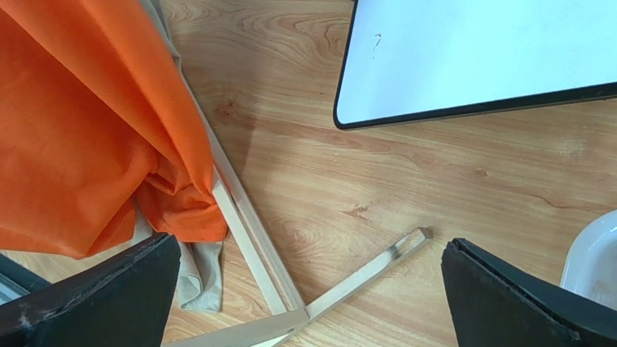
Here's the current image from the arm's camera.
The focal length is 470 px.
Looking through the camera, the spot at pixel <471, 87> is about 27 cm away.
The scene depth at the spot at pixel <232, 268> is 48 cm.
From the spot at pixel <232, 268> to the spot at pixel <358, 346> it is 16 cm.
Between the spot at pixel <608, 272> and the spot at pixel <396, 248>, the one that lies farther from the camera is the spot at pixel <396, 248>.
Relative to the camera, the spot at pixel <339, 232> sits at a depth of 43 cm.
The distance between the camera and the spot at pixel <358, 346> comes out to 40 cm.
From the viewpoint of this photo, the spot at pixel <536, 264> is 35 cm away.
